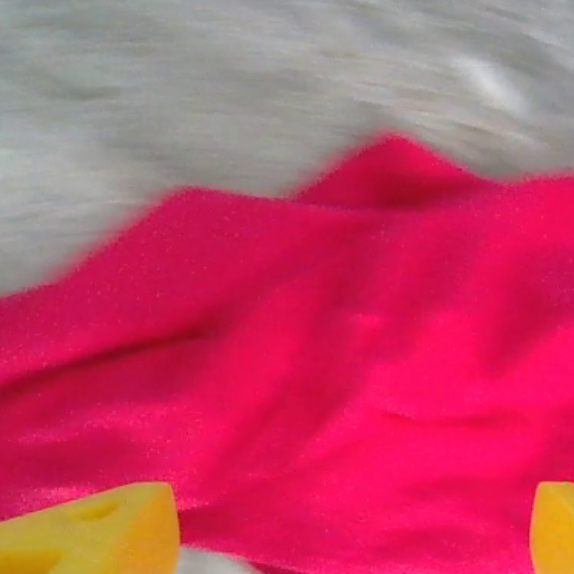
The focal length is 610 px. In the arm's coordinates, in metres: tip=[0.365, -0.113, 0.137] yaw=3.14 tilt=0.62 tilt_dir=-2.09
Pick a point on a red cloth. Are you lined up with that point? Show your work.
Red cloth: pixel (357, 364)
Going straight down, the gripper lands at: (246, 429)
Gap right in the picture ≈ 0.033 m
Gap up in the picture ≈ 0.020 m
Picture right, in the arm's axes = (cos(yaw), sin(yaw)) = (cos(3.14), sin(3.14)) = (-1.000, 0.002)
Picture up, in the arm's axes = (-sin(yaw), cos(yaw)) = (-0.002, -1.000)
Move = gap right × picture right + gap up × picture up = 0.033 × (-1.000, 0.002) + 0.020 × (-0.002, -1.000) = (-0.033, -0.020) m
New position = tip + move = (0.365, -0.113) + (-0.033, -0.020) = (0.332, -0.133) m
Length of the move = √((-0.033)² + (-0.020)²) = 0.039 m
Lined up (within 0.02 m)? 0.039 ≥ 0.02, so no
